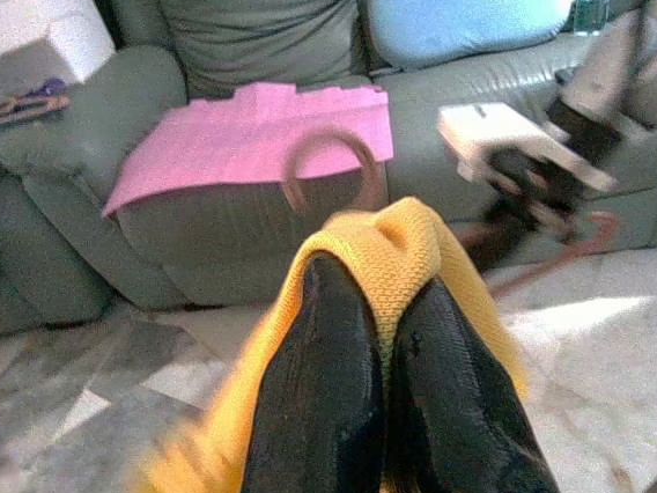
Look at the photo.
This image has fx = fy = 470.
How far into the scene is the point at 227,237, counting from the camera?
~1.006 metres
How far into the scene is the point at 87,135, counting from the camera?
~0.959 metres
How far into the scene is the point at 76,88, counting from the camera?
~1.063 metres
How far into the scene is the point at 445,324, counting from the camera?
~0.066 metres
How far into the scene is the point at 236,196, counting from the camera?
~0.910 metres
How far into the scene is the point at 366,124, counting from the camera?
~0.925 metres
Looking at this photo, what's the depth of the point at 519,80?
~0.932 metres
